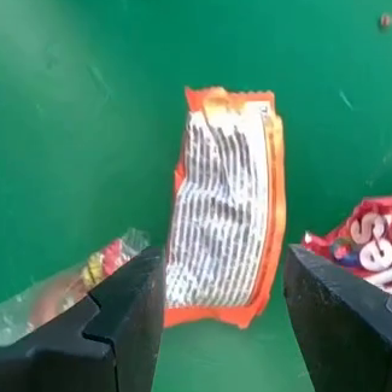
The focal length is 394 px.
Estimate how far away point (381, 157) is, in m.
0.14
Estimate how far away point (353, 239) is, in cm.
12.8
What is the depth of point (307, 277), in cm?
8.7
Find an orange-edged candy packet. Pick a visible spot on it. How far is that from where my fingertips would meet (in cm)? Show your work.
Where the fingertips would meet: at (234, 267), depth ≈ 10.9 cm
Orange-edged candy packet: at (227, 215), depth ≈ 12.4 cm
Ahead = object depth - fingertip depth = 12.4 - 10.9 = 1.5 cm
Right of the fingertips ≈ -0.1 cm
Down from the fingertips ≈ -1.4 cm
Total distance = √(ahead² + right² + down²) = √(1.5² + (-0.1)² + (-1.4)²) = 2.1 cm
